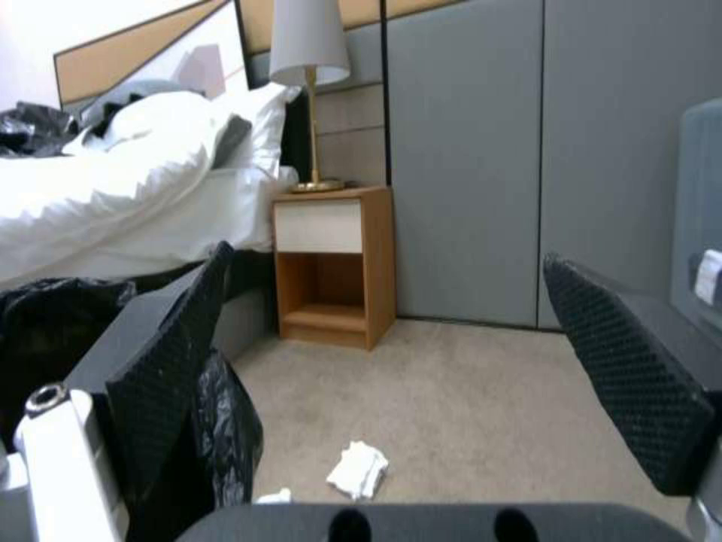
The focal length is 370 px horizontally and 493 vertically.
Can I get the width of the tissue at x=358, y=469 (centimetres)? Something like 9.8 cm.
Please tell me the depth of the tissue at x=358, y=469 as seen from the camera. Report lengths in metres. Roughly 0.748 m.
